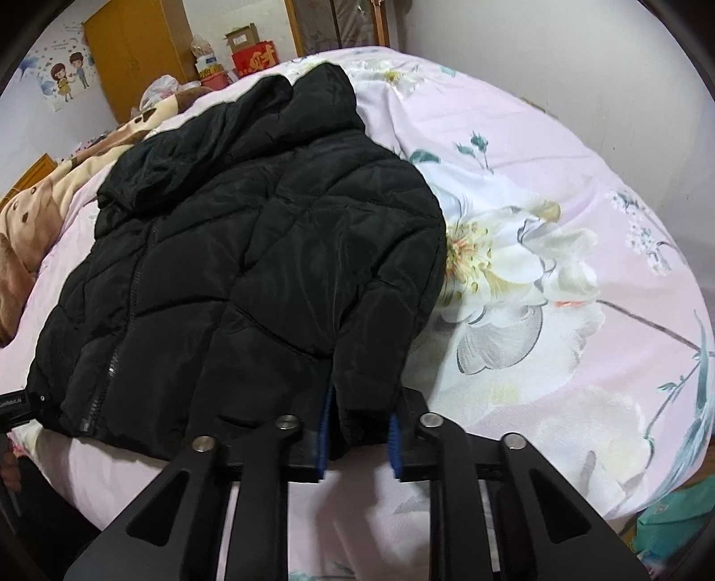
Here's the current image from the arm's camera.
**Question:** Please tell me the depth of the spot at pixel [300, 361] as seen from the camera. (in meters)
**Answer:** 0.129

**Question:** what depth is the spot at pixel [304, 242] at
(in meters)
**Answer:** 0.146

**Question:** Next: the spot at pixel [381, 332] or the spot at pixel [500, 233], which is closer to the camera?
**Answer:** spot at pixel [381, 332]

